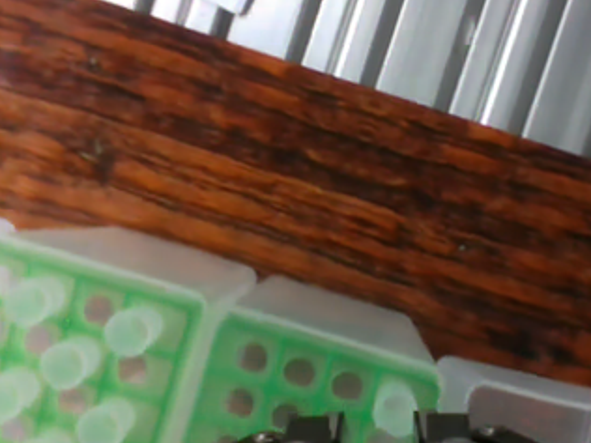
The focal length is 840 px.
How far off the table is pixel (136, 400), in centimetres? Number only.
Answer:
13.6
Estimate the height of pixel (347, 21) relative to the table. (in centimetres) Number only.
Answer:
0.0
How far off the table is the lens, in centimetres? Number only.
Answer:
42.7
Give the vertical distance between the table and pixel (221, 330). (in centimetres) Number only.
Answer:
12.9
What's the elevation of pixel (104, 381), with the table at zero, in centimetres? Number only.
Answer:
13.6
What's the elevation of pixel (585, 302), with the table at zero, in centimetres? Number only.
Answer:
0.0
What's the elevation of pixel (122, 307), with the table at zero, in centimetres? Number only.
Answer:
13.6
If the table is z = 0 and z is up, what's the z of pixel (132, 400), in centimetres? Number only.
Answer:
13.6
